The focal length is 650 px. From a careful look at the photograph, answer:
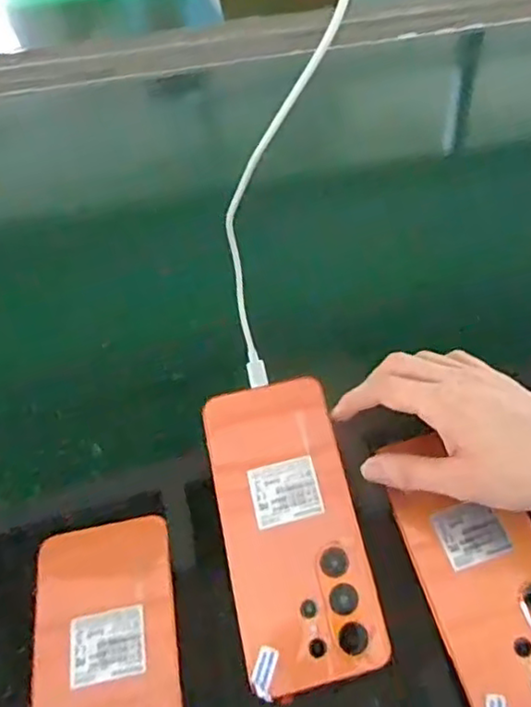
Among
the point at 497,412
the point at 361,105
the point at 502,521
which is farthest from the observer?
the point at 361,105

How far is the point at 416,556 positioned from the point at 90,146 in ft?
3.976

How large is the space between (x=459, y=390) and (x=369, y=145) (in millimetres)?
1399

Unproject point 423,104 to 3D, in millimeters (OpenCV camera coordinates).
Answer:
(395, -622, 1555)

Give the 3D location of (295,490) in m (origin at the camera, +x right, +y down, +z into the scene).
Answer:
(0.019, 0.082, 0.399)

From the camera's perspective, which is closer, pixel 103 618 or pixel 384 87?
pixel 103 618

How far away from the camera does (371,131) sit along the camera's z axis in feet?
5.297

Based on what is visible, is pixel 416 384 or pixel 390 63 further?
pixel 390 63

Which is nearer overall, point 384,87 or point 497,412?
point 497,412

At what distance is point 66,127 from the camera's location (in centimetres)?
133.9

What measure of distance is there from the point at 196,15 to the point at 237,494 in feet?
4.371

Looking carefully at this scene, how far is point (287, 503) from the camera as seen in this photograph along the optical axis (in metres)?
0.395

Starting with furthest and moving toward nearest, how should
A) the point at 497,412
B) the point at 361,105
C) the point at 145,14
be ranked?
the point at 361,105 > the point at 145,14 > the point at 497,412

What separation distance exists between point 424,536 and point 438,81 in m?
1.389

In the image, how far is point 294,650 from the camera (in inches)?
14.36

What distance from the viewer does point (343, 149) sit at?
164.7cm

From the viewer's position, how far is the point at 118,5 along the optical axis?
1.400m

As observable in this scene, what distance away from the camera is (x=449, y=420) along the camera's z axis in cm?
36.4

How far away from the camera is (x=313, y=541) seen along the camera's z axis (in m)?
0.383

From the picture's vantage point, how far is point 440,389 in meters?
0.371

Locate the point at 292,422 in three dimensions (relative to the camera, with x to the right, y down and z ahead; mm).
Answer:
(17, 43, 413)

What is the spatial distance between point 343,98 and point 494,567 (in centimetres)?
145.1

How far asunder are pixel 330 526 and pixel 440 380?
107 mm
